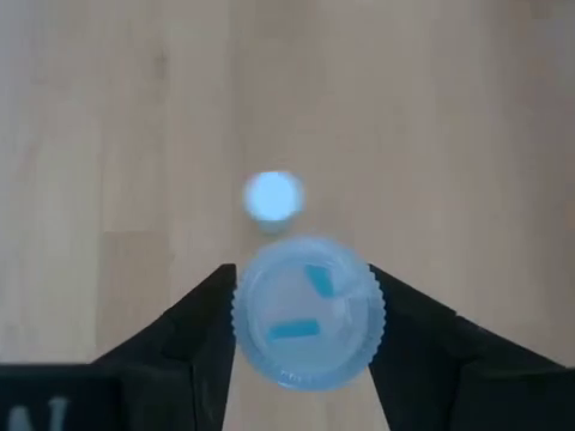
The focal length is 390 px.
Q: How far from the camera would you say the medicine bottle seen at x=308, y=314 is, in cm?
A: 8.1 centimetres
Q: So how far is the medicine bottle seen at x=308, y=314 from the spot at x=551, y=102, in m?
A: 0.295 metres
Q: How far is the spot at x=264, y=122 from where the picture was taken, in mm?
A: 274 millimetres
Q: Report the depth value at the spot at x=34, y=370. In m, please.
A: 0.033 metres
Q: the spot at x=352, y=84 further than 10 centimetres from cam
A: yes
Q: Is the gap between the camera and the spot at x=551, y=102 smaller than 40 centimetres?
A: yes
